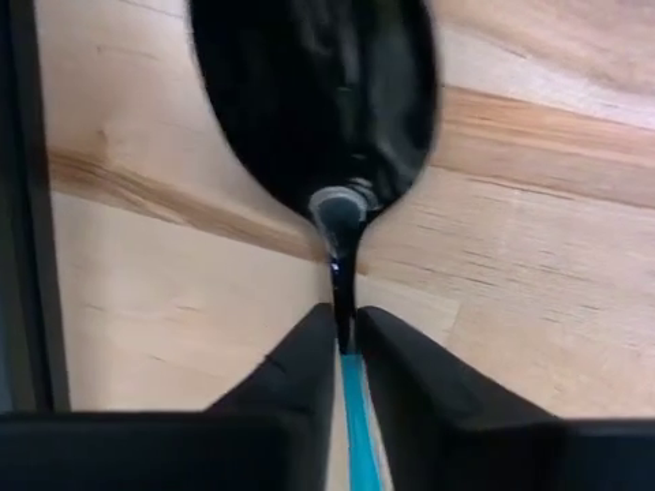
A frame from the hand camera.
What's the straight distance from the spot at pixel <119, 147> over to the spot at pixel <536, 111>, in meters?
0.085 metres

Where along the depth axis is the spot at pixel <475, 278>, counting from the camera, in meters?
0.092 metres

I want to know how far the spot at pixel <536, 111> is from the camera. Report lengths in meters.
0.078 metres

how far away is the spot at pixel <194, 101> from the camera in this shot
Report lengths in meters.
0.090 metres

